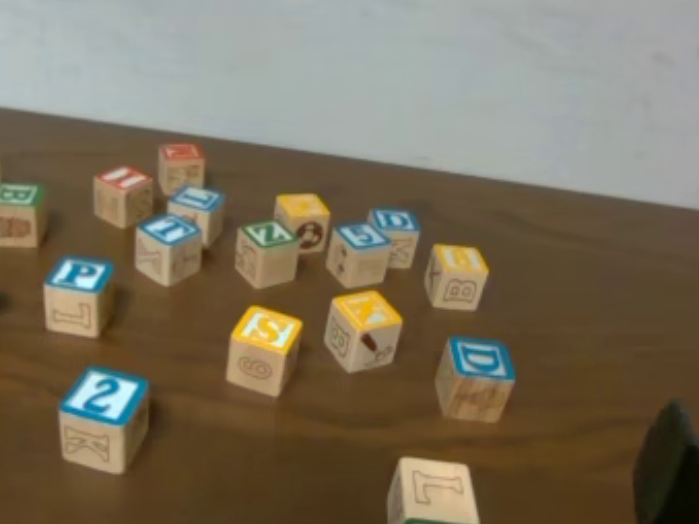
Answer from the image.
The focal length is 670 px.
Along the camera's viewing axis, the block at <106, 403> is 28.3 centimeters out.
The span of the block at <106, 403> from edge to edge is 3.7 centimeters.
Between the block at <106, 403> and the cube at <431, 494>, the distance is 14.0 centimeters.
